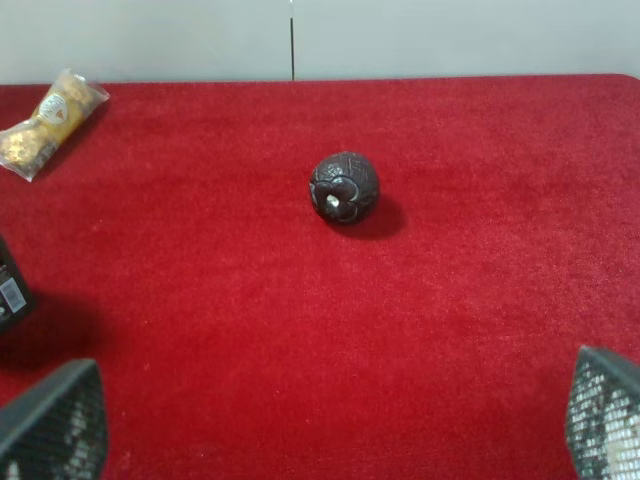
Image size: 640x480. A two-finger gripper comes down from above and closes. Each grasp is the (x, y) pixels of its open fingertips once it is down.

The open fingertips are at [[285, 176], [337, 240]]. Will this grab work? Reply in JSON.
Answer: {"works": false, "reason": "slips"}

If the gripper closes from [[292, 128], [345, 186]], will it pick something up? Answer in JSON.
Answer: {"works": false, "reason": "finger_hits_object"}

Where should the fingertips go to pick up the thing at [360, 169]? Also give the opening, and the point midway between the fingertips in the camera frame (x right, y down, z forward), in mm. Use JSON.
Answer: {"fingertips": [[296, 192], [391, 198]], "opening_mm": 78, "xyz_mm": [18, -37, 498]}

